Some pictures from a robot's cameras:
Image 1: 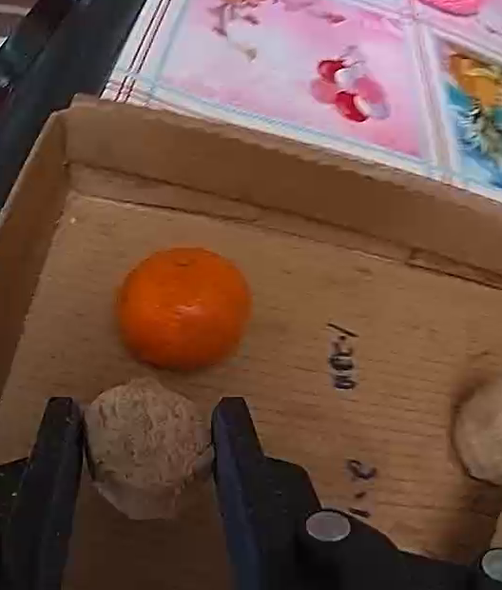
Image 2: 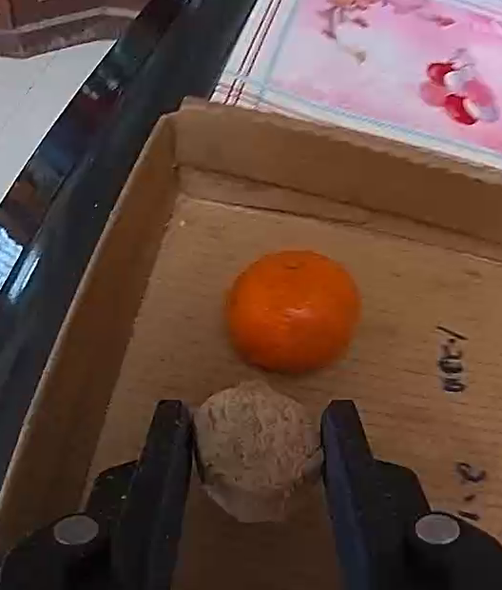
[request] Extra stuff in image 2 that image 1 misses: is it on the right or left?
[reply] Left
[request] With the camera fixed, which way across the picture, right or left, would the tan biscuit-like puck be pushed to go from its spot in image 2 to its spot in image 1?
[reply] Left
